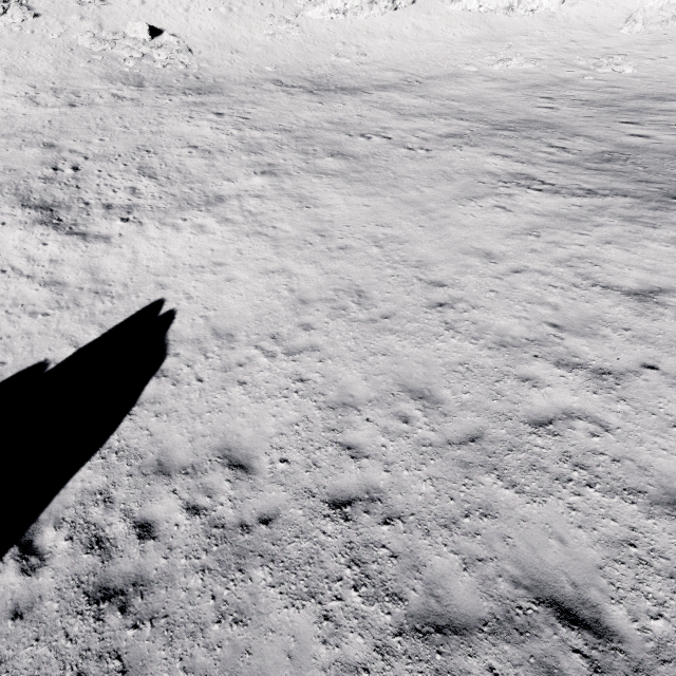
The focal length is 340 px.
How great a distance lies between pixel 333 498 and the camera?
6266 millimetres

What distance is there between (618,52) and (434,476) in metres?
44.0

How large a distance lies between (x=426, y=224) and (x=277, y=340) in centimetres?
744

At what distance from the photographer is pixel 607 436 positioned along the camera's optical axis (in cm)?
624

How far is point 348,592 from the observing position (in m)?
5.13

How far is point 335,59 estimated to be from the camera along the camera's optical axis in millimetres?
33938

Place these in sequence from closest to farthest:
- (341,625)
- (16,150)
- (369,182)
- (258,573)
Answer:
(341,625) < (258,573) < (369,182) < (16,150)

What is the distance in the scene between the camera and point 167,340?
10.2 m

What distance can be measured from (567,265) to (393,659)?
10.4 meters

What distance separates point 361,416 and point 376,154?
50.6ft

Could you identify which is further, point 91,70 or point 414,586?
point 91,70

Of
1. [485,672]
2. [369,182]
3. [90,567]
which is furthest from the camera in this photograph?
[369,182]

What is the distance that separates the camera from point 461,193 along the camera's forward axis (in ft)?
46.5

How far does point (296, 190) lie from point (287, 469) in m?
13.1

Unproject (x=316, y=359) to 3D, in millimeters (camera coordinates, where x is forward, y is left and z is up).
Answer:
(8820, 565, -565)

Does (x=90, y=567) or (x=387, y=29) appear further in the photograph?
(x=387, y=29)

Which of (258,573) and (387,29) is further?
(387,29)

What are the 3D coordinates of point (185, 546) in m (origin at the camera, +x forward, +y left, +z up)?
(6.04, 2.73, -3.73)

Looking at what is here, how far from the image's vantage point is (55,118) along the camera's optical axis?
22.6m

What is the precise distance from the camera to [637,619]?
4.39 meters

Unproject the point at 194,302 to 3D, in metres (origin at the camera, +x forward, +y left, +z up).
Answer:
(11.30, 4.79, 1.18)

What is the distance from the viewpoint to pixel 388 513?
589cm

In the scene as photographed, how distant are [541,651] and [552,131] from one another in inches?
909
